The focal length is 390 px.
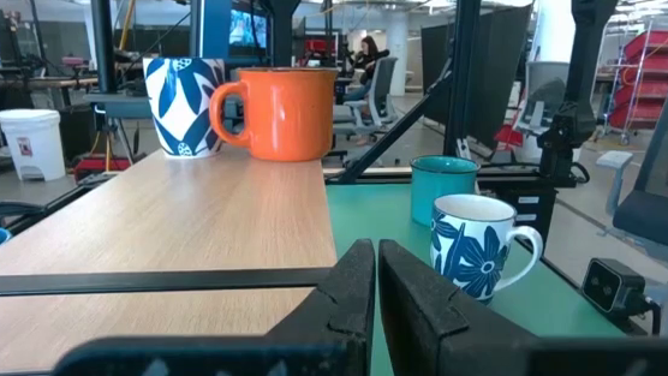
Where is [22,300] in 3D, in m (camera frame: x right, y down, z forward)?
(-0.139, 0.050, 0.174)

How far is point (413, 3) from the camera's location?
4166mm

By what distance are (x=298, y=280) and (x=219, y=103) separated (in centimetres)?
27.9

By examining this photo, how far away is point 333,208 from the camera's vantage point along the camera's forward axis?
68.6cm

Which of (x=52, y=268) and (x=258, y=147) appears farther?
(x=258, y=147)

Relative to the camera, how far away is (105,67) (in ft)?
3.823

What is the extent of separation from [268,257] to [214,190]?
0.135m

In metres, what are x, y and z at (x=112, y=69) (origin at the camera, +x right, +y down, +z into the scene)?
(-0.671, -0.360, 1.180)

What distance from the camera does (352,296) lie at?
71 mm

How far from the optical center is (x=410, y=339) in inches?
2.89

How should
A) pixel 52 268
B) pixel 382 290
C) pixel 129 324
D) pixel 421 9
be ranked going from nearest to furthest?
pixel 382 290 < pixel 129 324 < pixel 52 268 < pixel 421 9

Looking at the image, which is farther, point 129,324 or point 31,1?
point 31,1

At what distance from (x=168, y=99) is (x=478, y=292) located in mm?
376

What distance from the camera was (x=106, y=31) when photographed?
1.139m

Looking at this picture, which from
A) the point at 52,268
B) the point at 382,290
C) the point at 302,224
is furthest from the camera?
the point at 302,224

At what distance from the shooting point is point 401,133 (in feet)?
2.533

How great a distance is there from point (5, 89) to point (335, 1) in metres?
3.275

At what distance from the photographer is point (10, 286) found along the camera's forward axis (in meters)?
0.186

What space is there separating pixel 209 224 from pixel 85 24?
17.986 feet

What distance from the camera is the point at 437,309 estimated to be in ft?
0.216

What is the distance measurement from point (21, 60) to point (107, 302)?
15.228ft

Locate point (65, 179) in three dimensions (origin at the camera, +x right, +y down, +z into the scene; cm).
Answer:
(-235.3, -7.4, 341.9)

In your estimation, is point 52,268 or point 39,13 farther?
point 39,13
